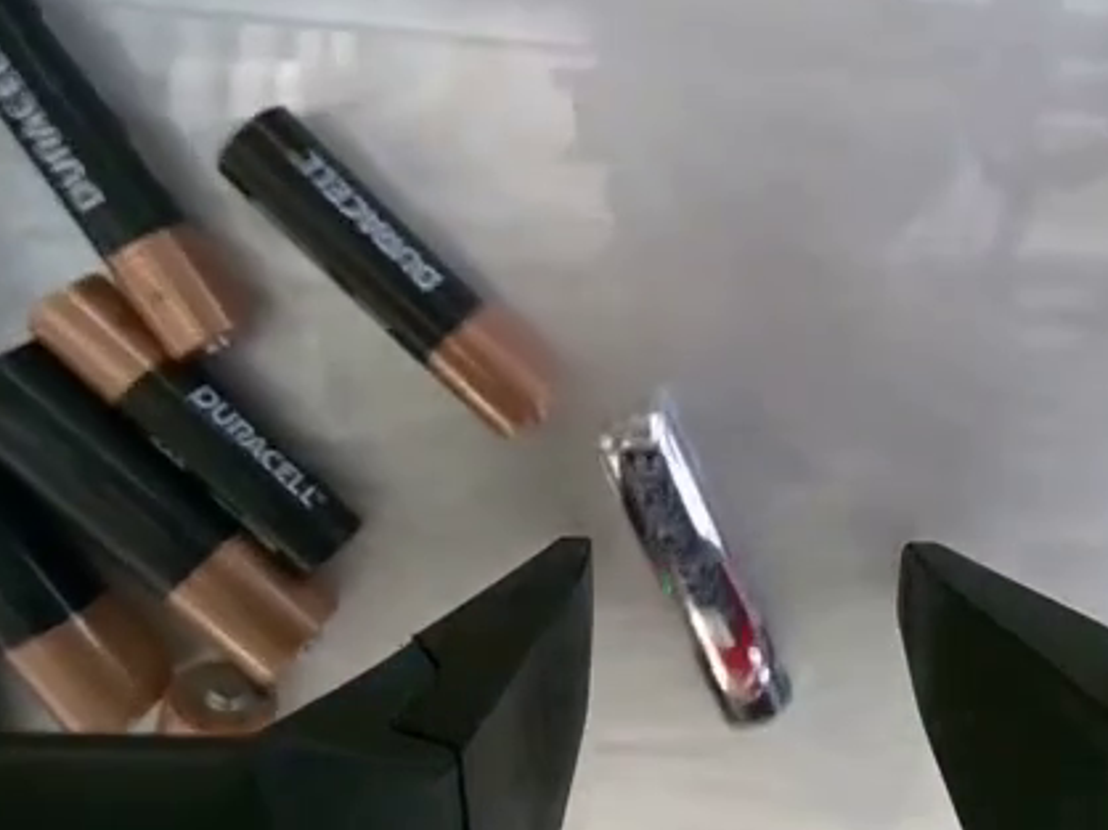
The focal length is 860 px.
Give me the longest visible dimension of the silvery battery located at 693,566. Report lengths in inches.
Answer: 1.7
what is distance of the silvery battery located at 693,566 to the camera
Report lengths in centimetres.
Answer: 10.8
